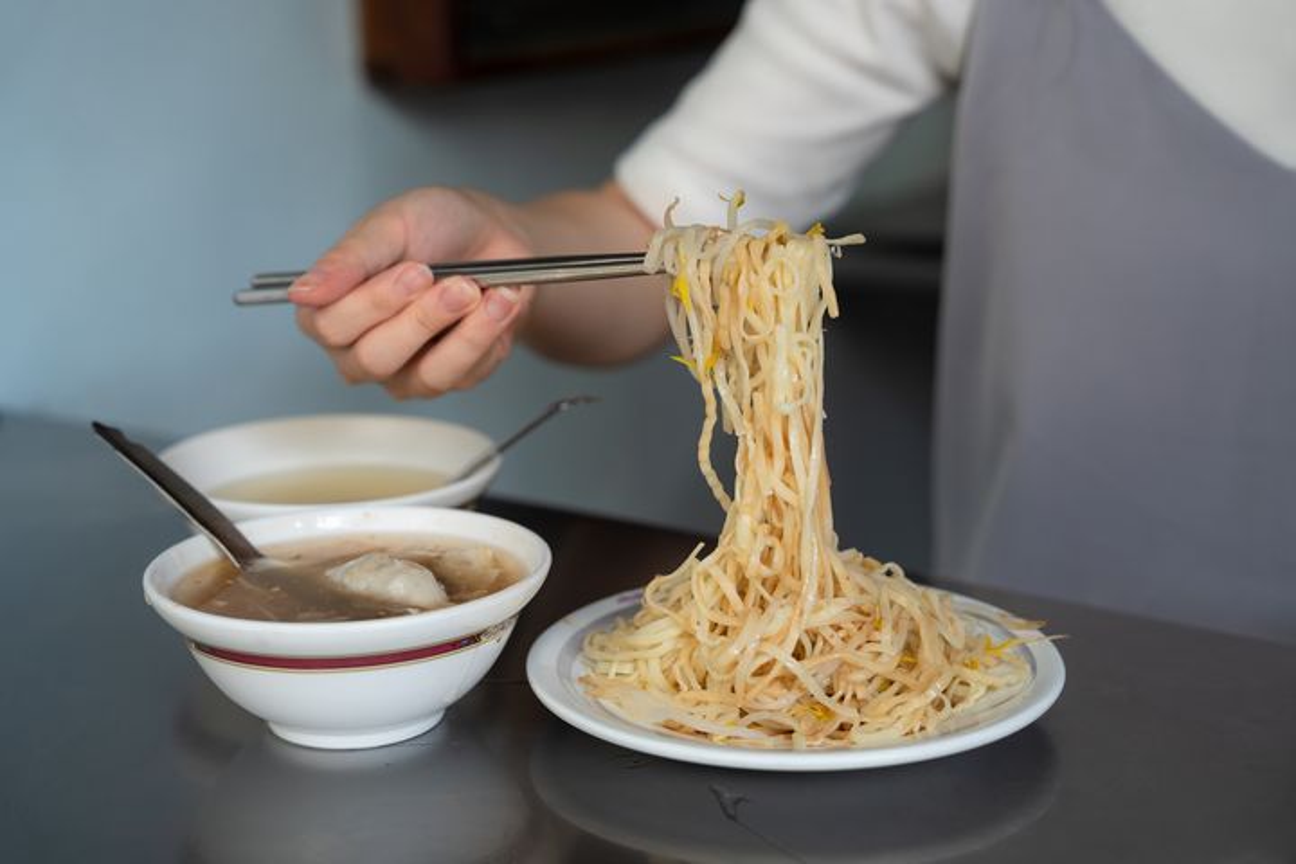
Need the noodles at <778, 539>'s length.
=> Around 8.8 inches.
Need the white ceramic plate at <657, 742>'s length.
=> Around 7.7 inches.
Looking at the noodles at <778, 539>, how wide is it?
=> Around 5.7 inches.
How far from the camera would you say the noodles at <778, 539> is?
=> Around 40.0 inches.
